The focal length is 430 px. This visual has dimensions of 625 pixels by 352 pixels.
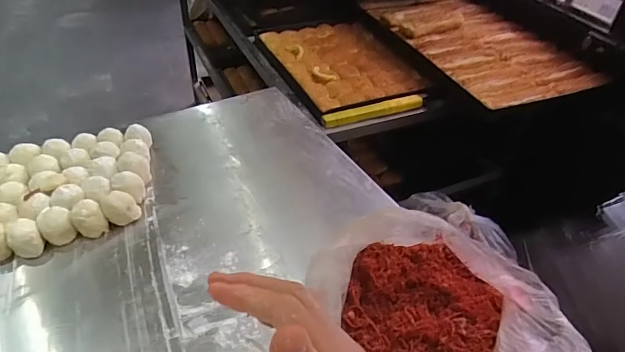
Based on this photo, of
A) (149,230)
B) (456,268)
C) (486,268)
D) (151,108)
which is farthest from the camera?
(151,108)

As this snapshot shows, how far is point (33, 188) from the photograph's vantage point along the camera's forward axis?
601 mm

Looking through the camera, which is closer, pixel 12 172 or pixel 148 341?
pixel 148 341

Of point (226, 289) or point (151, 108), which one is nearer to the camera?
point (226, 289)

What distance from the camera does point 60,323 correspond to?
50.3 cm

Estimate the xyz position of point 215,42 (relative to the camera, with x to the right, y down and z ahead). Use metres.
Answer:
(-0.416, -0.573, 1.840)

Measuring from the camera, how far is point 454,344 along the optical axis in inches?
15.65

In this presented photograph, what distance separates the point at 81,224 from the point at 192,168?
0.862 ft

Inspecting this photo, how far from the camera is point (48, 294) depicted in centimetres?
53.3

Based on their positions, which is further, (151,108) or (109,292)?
(151,108)

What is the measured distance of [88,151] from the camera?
664mm

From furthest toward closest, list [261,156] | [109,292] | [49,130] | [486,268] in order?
[49,130] → [261,156] → [109,292] → [486,268]

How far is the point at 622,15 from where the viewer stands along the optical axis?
3.236ft

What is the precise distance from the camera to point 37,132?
2092 mm

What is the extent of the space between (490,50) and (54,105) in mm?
2205

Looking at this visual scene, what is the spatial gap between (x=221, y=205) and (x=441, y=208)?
1.461 ft

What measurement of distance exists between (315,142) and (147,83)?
2030 millimetres

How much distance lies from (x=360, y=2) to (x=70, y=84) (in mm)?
1978

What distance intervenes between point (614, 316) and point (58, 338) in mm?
962

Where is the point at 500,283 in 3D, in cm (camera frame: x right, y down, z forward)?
(19.3, 11.0, 43.7)

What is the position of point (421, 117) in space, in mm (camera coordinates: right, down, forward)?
(255, -137, 1001)

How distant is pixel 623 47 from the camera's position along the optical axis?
3.200ft

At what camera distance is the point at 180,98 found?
2.41 meters
